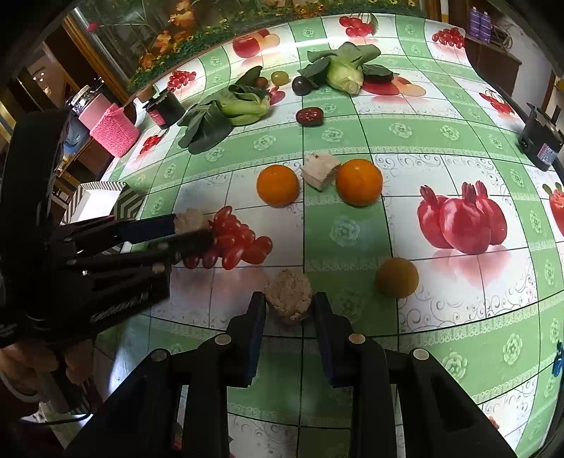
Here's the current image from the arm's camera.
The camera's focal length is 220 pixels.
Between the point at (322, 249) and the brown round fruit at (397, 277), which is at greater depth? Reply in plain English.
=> Measured from the camera, the farther of the point at (322, 249) and the brown round fruit at (397, 277) is the point at (322, 249).
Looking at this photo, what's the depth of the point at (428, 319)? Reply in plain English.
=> The point at (428, 319) lies at roughly 11cm from the camera.
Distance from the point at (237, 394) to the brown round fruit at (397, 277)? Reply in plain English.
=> The distance separating the brown round fruit at (397, 277) and the point at (237, 394) is roughly 12cm.
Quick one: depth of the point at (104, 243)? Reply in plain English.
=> Seen from the camera, the point at (104, 243) lies at a depth of 13cm.
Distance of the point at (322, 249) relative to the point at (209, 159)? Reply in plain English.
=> Measured point to point, the point at (209, 159) and the point at (322, 249) are 16cm apart.
